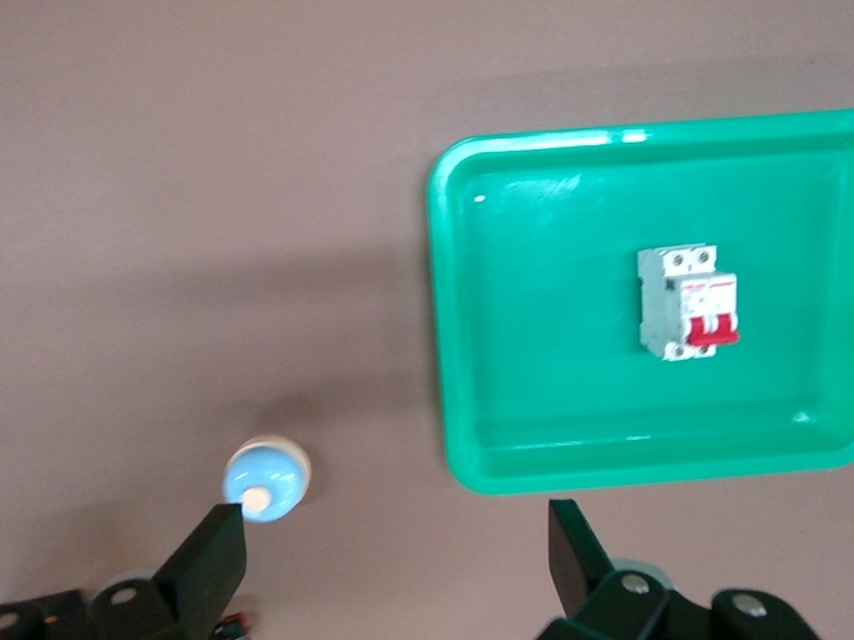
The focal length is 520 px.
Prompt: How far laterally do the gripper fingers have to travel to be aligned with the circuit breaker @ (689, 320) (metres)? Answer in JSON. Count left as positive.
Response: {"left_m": -0.179}

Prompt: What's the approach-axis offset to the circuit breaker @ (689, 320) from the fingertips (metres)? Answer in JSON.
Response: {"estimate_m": 0.170}

